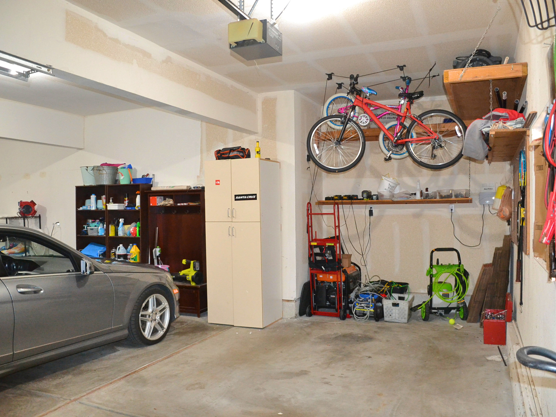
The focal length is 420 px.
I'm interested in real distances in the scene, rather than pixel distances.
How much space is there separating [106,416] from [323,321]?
9.80 feet

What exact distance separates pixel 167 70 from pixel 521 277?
11.9 ft

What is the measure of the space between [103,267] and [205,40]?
2234 millimetres

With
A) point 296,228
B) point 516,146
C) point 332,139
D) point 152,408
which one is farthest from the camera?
point 296,228

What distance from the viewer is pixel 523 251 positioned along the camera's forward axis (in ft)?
11.2

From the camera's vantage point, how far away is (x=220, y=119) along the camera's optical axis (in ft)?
15.6

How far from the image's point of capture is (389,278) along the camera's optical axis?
240 inches

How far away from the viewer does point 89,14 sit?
124 inches

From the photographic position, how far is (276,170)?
543 centimetres

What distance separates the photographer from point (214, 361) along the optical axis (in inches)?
156

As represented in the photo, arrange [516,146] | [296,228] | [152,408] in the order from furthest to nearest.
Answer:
[296,228], [516,146], [152,408]

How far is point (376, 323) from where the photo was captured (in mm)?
5216

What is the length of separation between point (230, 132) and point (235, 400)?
368 centimetres

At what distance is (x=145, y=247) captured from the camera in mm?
6093

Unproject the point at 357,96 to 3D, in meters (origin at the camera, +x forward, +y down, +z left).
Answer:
(4.44, -1.17, -0.84)

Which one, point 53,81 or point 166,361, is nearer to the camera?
point 166,361

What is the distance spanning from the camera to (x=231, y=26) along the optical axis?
2.77 metres

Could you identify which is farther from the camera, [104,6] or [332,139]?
[332,139]

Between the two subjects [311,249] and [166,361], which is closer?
[166,361]

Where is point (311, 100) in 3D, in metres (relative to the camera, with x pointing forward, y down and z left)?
(5.97, -1.52, -0.47)

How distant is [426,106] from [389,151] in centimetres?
112

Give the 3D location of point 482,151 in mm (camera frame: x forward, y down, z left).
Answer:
(3322, -442, -1600)

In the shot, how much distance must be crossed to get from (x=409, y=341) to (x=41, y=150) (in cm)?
641
